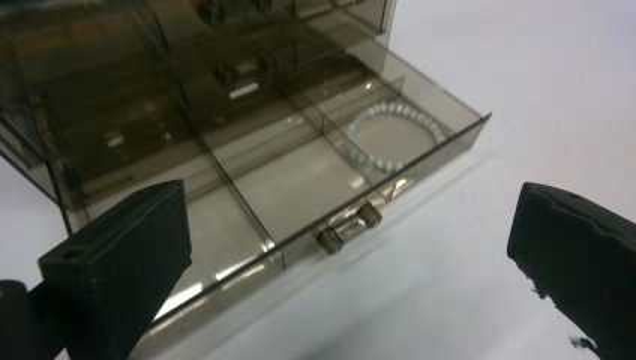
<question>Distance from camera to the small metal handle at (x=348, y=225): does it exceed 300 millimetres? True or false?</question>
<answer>false</answer>
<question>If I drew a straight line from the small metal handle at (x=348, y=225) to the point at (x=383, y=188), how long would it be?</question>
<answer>about 26 millimetres</answer>
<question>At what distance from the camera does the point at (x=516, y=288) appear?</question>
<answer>about 160 millimetres</answer>
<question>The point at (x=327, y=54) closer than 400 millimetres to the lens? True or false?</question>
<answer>true</answer>
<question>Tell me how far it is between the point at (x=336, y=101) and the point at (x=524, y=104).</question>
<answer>about 145 millimetres</answer>
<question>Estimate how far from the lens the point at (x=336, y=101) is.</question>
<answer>about 243 millimetres</answer>
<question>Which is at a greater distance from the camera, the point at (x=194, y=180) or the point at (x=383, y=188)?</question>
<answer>the point at (x=194, y=180)</answer>
